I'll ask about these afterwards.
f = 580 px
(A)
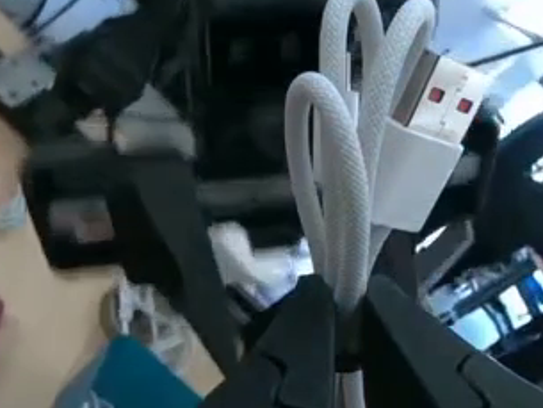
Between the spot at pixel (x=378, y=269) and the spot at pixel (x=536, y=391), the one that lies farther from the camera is the spot at pixel (x=378, y=269).
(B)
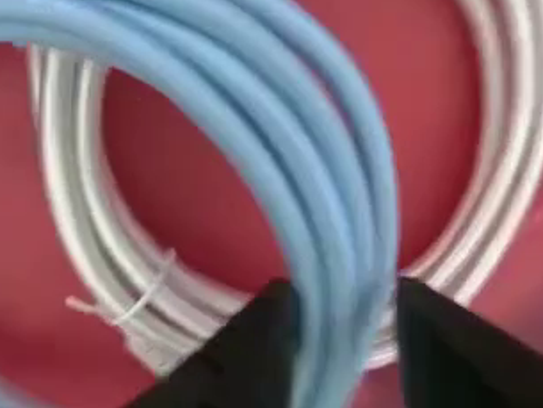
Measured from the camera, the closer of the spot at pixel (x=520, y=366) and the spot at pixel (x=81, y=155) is the spot at pixel (x=520, y=366).
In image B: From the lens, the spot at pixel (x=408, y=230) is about 6.6 in away.
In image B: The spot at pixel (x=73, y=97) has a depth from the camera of 4.9 in.
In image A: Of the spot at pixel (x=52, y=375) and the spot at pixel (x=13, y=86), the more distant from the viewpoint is the spot at pixel (x=13, y=86).
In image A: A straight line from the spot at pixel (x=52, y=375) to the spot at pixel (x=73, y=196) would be 13.0 in long.
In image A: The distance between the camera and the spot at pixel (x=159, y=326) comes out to 22.6 in.
